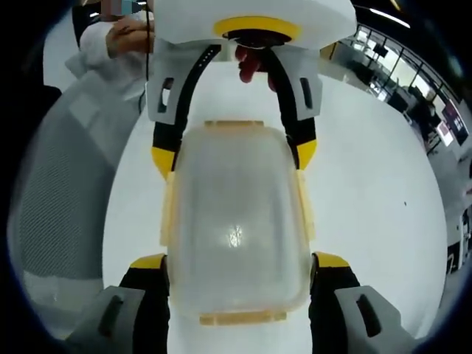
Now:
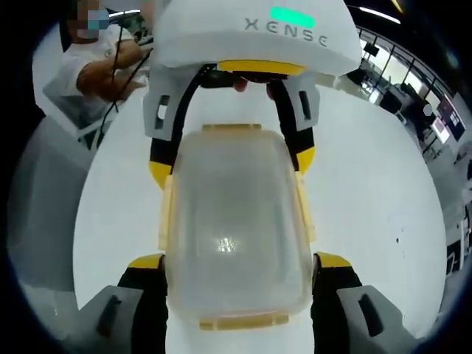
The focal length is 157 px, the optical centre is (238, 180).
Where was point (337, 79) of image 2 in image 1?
[346, 77]
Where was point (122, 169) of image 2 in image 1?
hidden
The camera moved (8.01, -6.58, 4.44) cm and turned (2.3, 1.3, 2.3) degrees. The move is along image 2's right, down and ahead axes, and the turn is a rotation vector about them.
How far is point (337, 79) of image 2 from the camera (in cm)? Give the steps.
Match in image 1: (346, 77)
Lens distortion: too large to triangulate
Estimated depth ≈ 233.1 cm
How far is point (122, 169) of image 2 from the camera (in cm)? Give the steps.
Match in image 1: hidden, so can't triangulate
Estimated depth ≈ 20.5 cm
